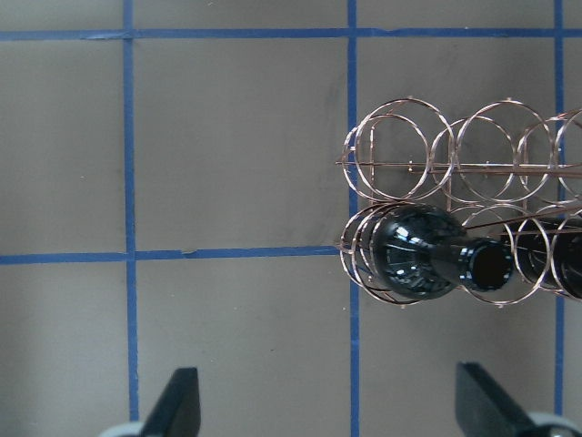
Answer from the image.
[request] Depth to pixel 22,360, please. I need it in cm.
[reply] 45.1 cm
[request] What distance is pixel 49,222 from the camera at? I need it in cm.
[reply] 44.9 cm
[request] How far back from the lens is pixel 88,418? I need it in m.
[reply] 0.457 m
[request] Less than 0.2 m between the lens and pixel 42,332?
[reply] no
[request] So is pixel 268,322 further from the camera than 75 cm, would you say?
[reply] no
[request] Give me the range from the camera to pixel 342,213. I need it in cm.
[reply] 46.3 cm
